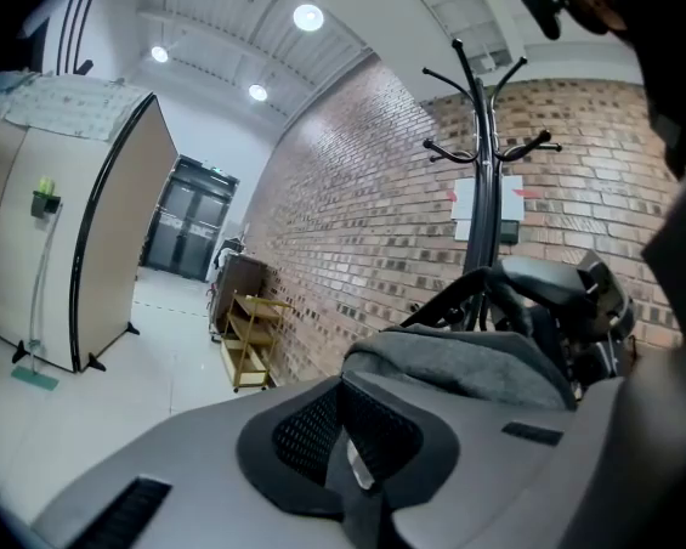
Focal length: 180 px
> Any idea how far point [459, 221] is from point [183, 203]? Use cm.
488.9 centimeters.
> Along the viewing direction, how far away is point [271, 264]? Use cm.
192.3 centimeters.
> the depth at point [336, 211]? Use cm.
129.2 centimeters.
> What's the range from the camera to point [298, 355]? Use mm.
1167 millimeters.
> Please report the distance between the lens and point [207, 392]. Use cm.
93.5 centimeters.
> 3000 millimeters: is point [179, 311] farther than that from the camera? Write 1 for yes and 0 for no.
0
